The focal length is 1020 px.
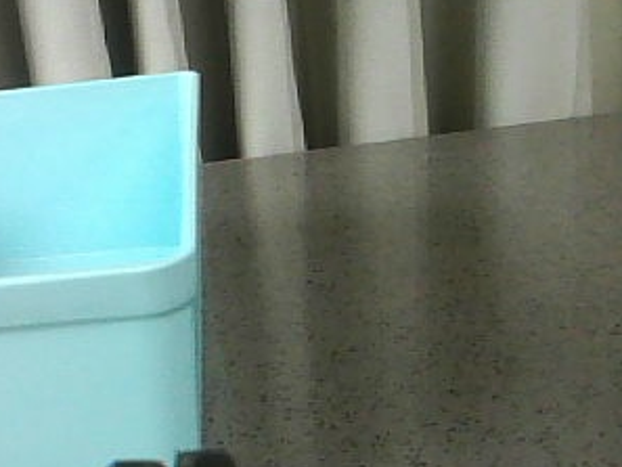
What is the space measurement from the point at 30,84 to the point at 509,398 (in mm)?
515

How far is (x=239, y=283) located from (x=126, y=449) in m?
0.252

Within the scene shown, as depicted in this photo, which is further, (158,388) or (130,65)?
(130,65)

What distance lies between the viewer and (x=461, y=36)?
77.8cm

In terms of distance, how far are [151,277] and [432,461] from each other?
5.60 inches

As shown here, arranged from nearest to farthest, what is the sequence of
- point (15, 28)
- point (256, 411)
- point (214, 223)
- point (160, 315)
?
point (160, 315), point (256, 411), point (214, 223), point (15, 28)

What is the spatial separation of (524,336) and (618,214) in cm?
16.6

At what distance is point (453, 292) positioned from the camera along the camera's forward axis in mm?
507

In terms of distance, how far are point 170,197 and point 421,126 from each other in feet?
0.865

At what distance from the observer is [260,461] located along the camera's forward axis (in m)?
0.372

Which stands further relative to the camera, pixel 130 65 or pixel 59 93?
pixel 130 65

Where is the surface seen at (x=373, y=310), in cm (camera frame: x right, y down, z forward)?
(2.9, 3.7, 49.3)

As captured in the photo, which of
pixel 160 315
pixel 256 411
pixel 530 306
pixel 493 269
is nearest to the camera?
pixel 160 315

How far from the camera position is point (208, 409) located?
0.412 metres

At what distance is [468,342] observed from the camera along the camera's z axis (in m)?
0.453

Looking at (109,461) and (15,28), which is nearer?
(109,461)

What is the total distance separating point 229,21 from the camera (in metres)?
0.761

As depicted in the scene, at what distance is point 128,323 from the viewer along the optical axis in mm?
278

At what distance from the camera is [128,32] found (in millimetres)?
769

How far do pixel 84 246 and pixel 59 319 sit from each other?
328 mm

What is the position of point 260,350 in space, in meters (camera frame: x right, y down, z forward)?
(-0.023, 0.053, 0.462)

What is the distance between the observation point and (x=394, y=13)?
2.436 feet

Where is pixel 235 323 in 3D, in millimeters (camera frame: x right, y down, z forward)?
(-36, 43, 492)
